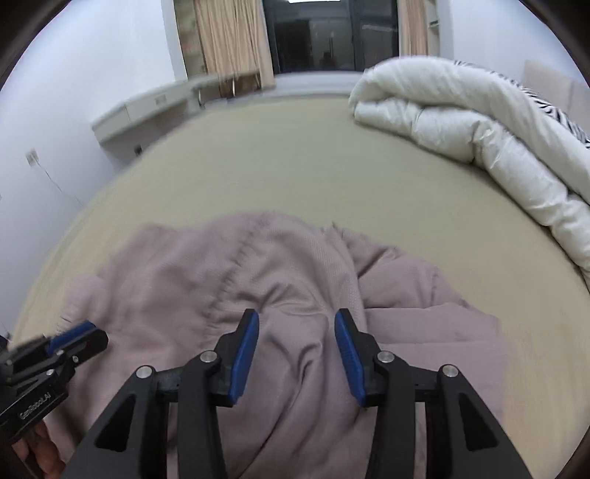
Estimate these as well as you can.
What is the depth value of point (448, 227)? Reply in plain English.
Its depth is about 27.2 cm.
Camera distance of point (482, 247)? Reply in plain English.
Roughly 24.0 cm from the viewpoint.
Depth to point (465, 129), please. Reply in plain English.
It's about 34.8 cm away.
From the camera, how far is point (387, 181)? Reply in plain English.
36.7 cm or so.
